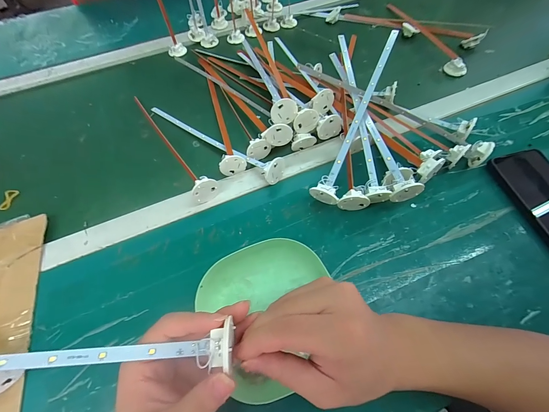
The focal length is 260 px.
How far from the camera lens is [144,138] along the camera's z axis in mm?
442

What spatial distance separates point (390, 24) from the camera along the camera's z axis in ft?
1.95

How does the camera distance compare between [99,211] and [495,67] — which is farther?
[495,67]

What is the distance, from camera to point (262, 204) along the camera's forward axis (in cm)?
35.9

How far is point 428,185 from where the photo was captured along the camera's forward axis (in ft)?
1.18

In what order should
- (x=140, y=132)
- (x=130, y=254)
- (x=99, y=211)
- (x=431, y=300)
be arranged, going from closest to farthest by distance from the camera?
1. (x=431, y=300)
2. (x=130, y=254)
3. (x=99, y=211)
4. (x=140, y=132)

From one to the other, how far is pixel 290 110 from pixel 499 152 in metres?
0.32

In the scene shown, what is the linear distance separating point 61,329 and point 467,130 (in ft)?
1.89

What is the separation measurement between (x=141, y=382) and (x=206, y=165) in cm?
29.9

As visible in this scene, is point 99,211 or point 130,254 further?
point 99,211

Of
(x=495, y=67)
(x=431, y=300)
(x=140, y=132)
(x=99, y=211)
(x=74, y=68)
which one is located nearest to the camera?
(x=431, y=300)

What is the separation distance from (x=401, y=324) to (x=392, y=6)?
740 mm

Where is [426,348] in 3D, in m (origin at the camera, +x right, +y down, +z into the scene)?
(0.120, 0.113, 0.206)

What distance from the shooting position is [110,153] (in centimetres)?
42.7

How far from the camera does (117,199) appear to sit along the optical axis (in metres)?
0.38

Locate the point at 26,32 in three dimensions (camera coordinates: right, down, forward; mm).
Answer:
(-623, -436, 653)

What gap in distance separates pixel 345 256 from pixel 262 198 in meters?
0.14

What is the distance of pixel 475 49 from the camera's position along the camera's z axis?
1.774ft

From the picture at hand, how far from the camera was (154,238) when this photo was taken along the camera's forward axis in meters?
0.34

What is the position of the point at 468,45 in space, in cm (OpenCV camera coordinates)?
(39.8, -33.0, 53.5)

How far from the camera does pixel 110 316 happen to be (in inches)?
11.58

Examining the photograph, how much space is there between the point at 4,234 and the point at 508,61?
903 mm

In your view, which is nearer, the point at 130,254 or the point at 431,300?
the point at 431,300
